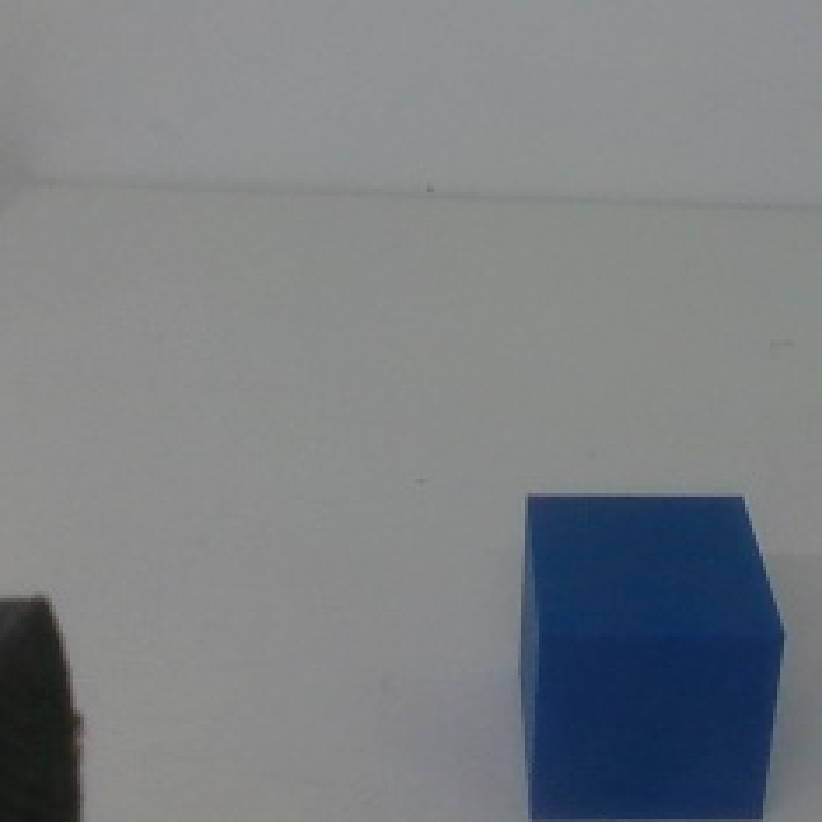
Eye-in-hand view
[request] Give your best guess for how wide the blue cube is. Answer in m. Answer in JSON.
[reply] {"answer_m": 0.052}
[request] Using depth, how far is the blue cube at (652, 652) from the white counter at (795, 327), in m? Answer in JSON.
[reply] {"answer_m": 0.258}
